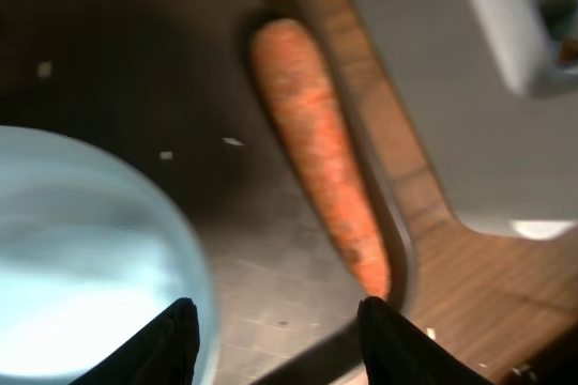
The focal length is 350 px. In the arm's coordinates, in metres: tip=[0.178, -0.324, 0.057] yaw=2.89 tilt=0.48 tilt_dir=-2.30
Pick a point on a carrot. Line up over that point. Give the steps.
Carrot: at (288, 63)
Where the gripper would land: (240, 263)
Offset right in the picture ≈ 0.013 m
Offset up in the picture ≈ 0.081 m
Picture right, in the arm's axes = (cos(yaw), sin(yaw)) = (cos(2.89), sin(2.89)) = (-0.969, 0.249)
Picture up, in the arm's axes = (-sin(yaw), cos(yaw)) = (-0.249, -0.969)
Move = offset right × picture right + offset up × picture up = 0.013 × (-0.969, 0.249) + 0.081 × (-0.249, -0.969) = (-0.033, -0.075) m
Target = tip + move = (0.178, -0.324) + (-0.033, -0.075) = (0.145, -0.399) m
Distance to move = √((-0.033)² + (-0.075)²) = 0.082 m
Lined up already (within 0.02 m)? 0.082 ≥ 0.02, so no
